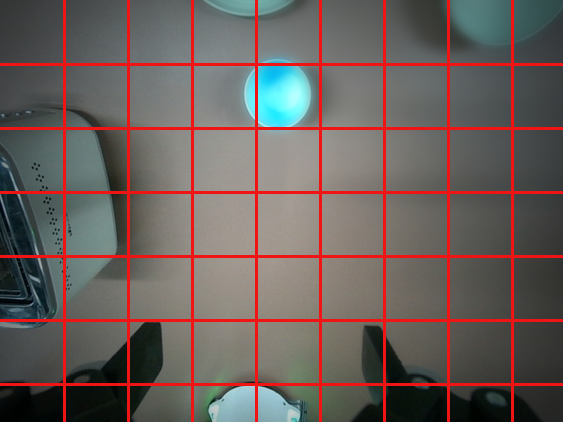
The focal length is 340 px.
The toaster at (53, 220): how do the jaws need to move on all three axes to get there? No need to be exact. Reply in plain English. Approximately 26 centimetres to the left, 4 centimetres up and 24 centimetres forward.
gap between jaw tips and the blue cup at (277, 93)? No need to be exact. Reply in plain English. I'd put it at 38 centimetres.
